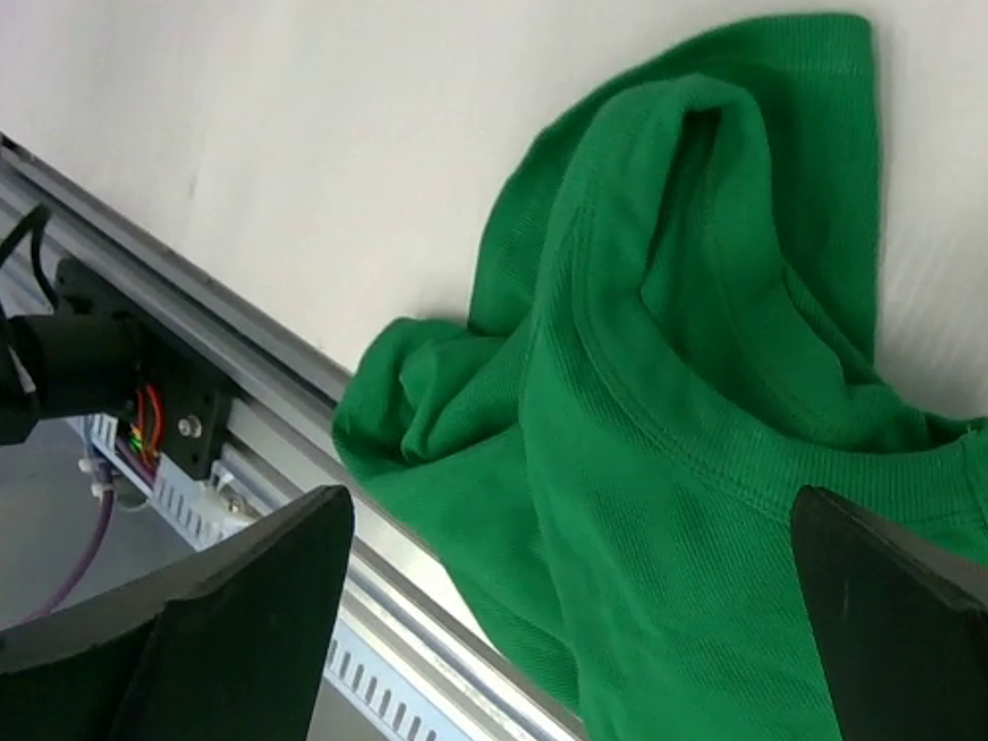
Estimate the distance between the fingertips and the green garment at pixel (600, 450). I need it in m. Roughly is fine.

It measures 0.09 m.

